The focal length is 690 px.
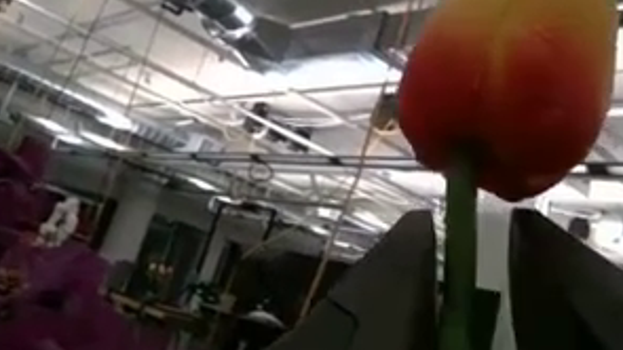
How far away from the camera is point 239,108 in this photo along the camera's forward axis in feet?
15.316

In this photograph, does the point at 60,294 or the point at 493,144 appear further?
the point at 60,294

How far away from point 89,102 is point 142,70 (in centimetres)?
41.8

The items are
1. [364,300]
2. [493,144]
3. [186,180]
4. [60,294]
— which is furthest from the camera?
[186,180]

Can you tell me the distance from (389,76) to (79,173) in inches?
86.21

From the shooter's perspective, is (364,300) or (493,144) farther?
(493,144)

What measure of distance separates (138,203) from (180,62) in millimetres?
948

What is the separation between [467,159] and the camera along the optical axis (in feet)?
0.328

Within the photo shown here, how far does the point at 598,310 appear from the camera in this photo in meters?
0.069

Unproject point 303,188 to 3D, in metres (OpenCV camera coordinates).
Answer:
(-0.036, 0.082, 4.518)

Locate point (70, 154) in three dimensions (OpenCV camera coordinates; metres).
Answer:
(-1.516, -0.141, 4.635)

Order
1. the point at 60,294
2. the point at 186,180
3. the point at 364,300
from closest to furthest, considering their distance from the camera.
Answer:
the point at 364,300 < the point at 60,294 < the point at 186,180

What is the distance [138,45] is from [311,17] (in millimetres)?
1321

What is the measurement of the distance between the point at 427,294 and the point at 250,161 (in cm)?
454.0

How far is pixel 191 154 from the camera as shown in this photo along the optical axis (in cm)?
464.3

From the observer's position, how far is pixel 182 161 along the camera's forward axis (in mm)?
4663

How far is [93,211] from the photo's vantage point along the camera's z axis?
4.552 meters

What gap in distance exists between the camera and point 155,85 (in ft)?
15.233

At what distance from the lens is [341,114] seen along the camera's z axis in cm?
445.6

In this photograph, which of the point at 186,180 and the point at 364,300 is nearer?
the point at 364,300

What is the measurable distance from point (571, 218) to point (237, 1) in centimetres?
222.7

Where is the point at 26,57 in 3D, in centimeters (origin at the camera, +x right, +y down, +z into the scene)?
(-183.9, -77.9, 471.5)

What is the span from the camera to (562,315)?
0.075 meters
